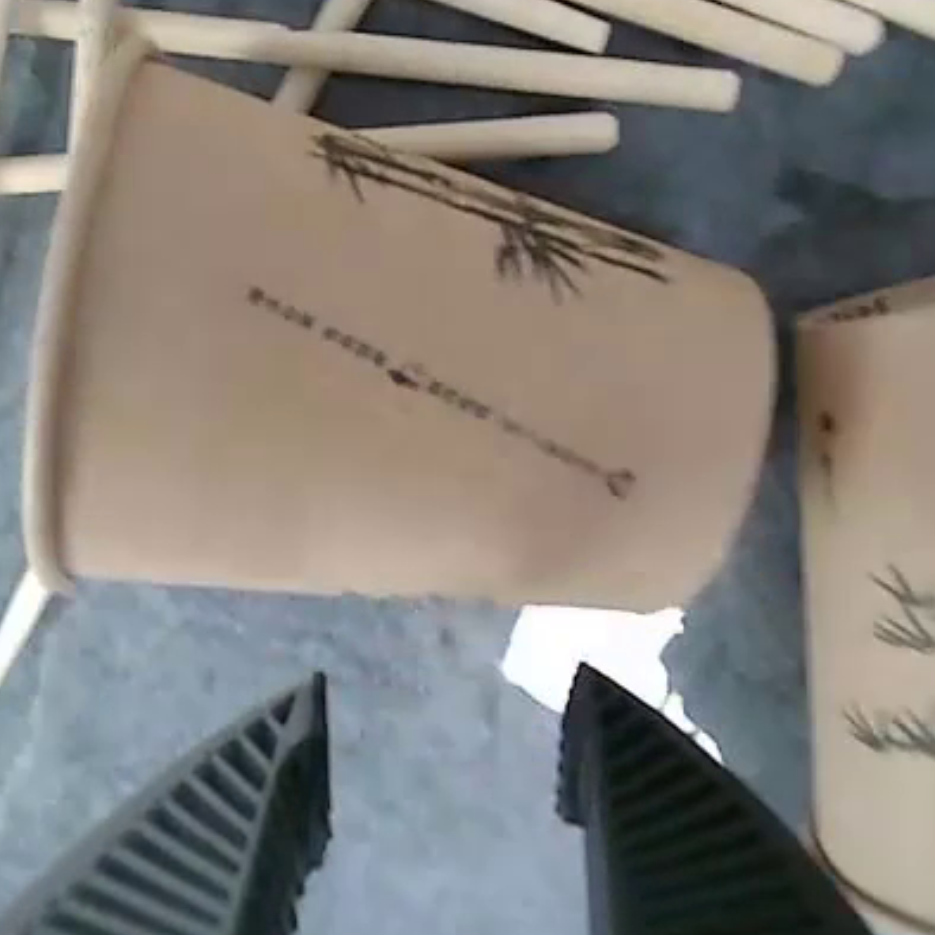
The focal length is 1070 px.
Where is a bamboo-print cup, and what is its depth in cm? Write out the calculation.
Position in the image: (340, 366)
Opposite edges: (41, 304), (732, 527)
Size in pixels = √((732 − 41)² + (527 − 304)²) = 726 px
True size ≈ 9.1 cm
Depth = focal length × true size ÷ size in pixels = 1070 × 9.1 ÷ 726 = 13.4 cm
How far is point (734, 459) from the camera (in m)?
0.140
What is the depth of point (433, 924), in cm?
23.1
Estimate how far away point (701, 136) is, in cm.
17.3
